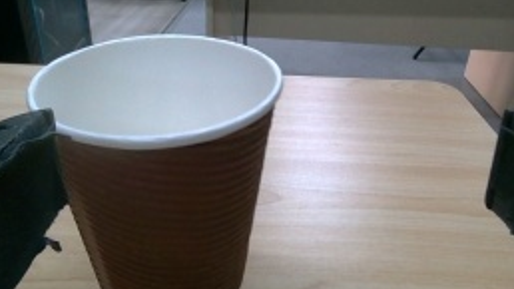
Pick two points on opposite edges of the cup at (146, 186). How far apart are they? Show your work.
Real size ~ 7.1 cm
Edge pixels: (74, 215), (267, 140)
Size in pixels = sqrt((267 - 74)**2 + (215 - 140)**2) = 207 px
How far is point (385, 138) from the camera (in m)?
0.33
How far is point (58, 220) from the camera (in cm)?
24.3
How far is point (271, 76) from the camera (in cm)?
15.9
